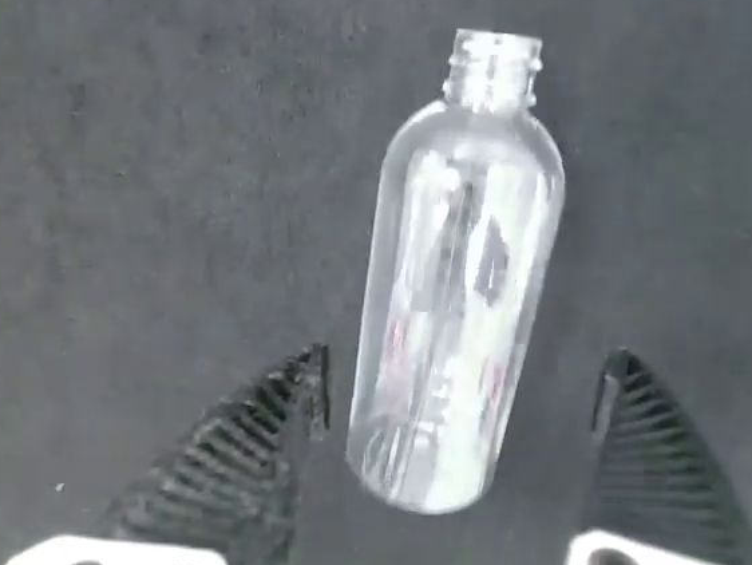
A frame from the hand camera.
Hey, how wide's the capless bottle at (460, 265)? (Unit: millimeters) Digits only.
43
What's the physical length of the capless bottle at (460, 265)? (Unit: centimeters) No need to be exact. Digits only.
12
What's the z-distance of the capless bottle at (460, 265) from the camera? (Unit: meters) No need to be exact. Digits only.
0.14
